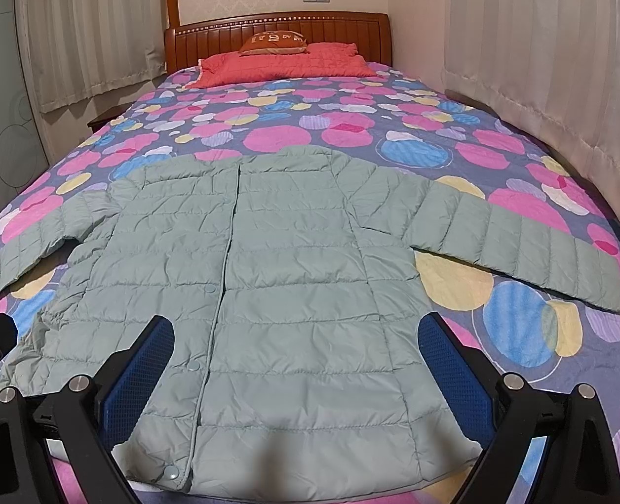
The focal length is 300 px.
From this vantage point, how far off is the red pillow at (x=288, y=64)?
129.4 centimeters
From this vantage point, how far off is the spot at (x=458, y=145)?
60.8 centimeters
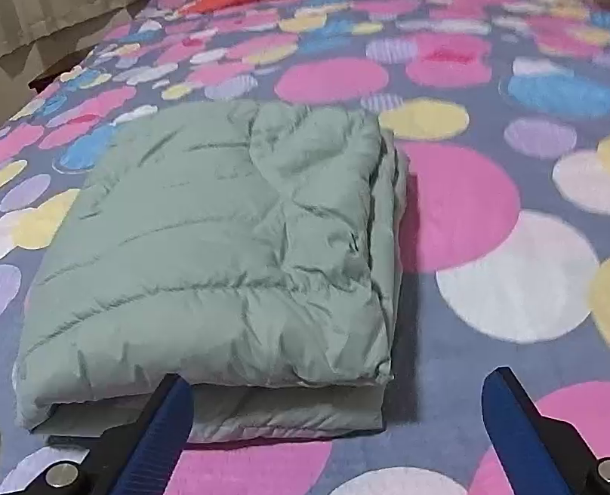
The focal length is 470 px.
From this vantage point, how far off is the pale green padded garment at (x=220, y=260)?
22.0 centimeters
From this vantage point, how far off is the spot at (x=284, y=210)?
25.5 centimeters
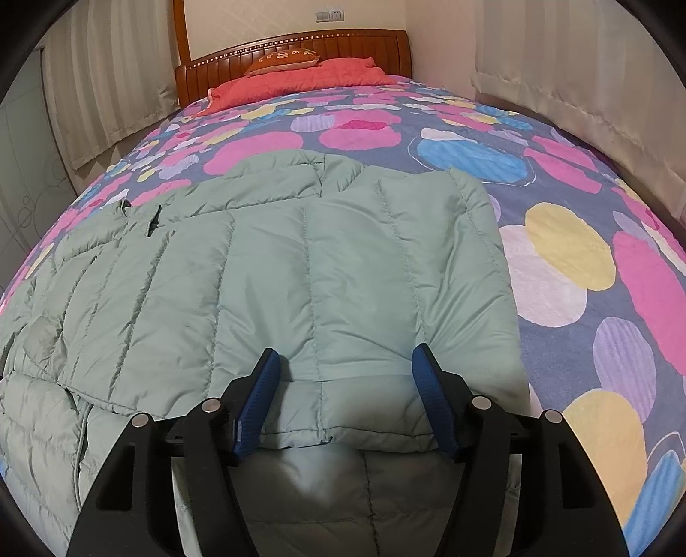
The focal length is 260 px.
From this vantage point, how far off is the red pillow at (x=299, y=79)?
89.0 centimeters
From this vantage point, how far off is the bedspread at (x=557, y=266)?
14.6 centimeters
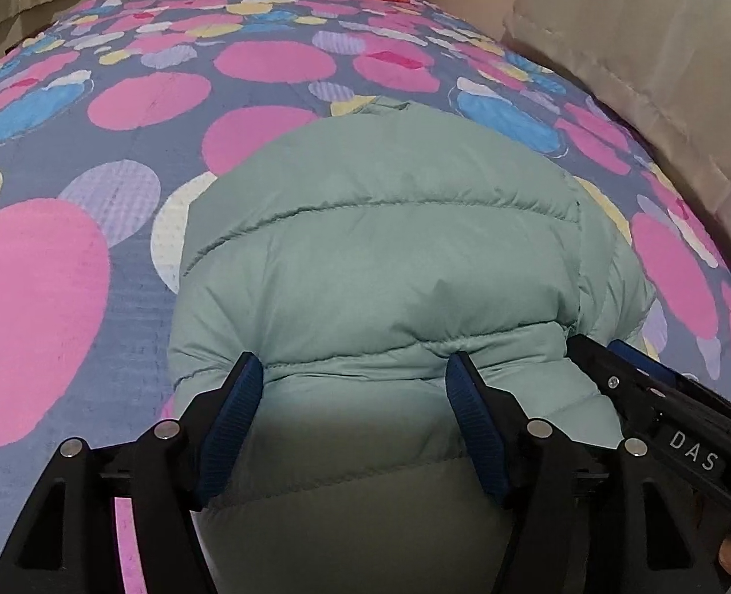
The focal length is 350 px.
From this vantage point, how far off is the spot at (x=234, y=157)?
23.1 centimeters
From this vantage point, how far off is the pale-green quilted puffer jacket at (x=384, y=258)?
10.6 centimeters
